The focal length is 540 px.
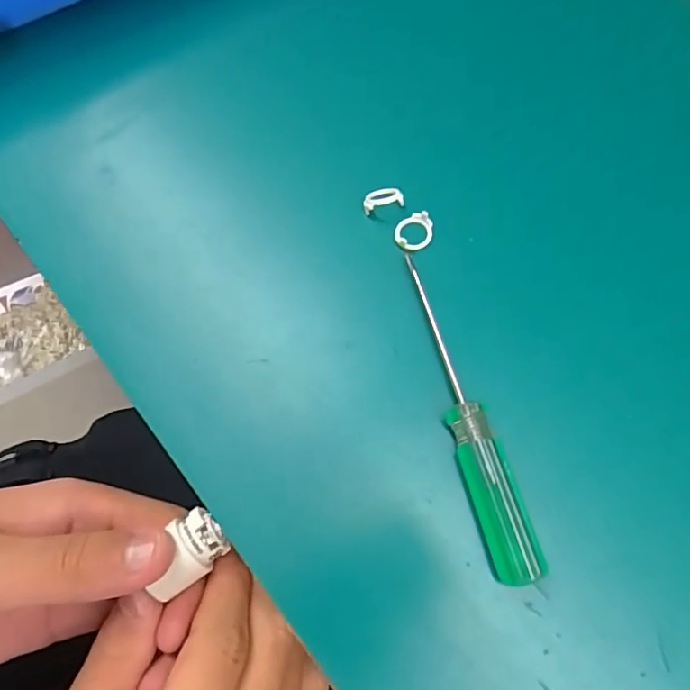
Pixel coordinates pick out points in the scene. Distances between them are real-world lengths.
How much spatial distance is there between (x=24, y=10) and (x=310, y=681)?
0.331 m

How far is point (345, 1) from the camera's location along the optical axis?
31.9 centimetres

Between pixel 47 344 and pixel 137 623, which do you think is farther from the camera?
pixel 47 344

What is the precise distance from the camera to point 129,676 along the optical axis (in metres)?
0.174

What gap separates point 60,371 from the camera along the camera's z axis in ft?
1.858

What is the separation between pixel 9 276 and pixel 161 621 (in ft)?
3.350

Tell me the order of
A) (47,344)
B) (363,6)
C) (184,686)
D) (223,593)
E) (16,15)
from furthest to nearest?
1. (47,344)
2. (363,6)
3. (16,15)
4. (223,593)
5. (184,686)

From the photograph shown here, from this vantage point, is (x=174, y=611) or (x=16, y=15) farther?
(x=16, y=15)

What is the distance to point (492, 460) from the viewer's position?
171 mm

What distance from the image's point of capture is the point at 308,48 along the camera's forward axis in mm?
339

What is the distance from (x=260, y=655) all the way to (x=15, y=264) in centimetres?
102.0

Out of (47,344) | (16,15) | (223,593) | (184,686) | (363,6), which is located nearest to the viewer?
(184,686)

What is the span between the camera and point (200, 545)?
17.9 cm

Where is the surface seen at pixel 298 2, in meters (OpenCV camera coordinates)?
(-0.026, -0.194, 0.304)

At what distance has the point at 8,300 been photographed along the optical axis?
3.385 feet

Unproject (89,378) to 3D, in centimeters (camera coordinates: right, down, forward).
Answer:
(-27.6, 3.6, 58.0)

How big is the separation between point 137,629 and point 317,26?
32.3cm

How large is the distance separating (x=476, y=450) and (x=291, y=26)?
0.282 metres

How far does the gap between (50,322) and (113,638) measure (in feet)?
2.818

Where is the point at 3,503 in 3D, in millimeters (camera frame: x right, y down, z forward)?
(-114, 53, 179)

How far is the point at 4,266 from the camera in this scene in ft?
3.207

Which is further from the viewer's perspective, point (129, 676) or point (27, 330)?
point (27, 330)

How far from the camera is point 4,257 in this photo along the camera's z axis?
96.6cm
